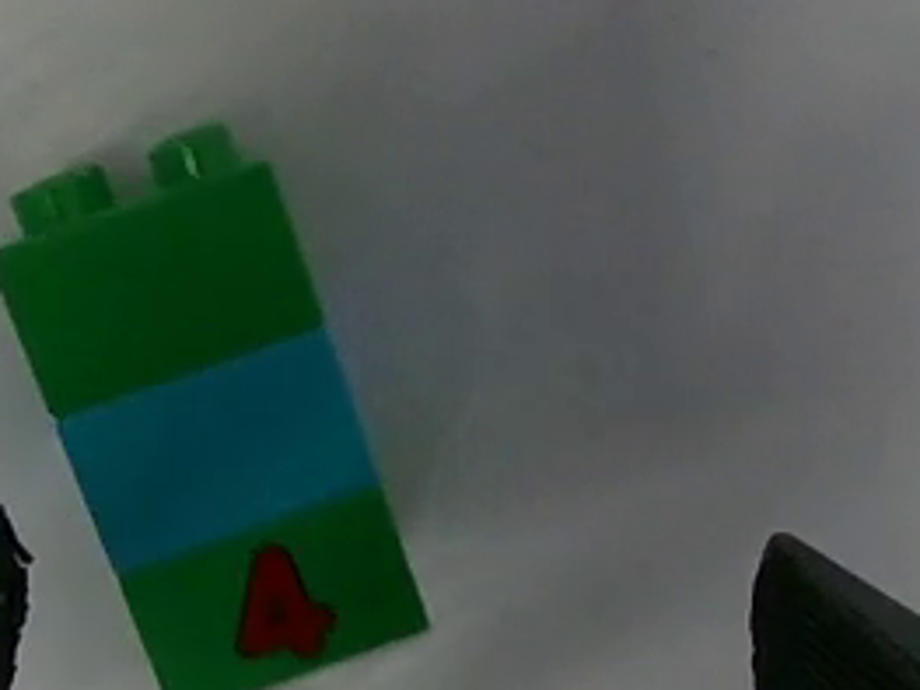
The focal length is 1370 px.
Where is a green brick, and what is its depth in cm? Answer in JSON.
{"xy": [145, 288], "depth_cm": 14.6}
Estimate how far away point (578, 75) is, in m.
0.178
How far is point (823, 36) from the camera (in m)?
0.181
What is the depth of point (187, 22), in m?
0.169
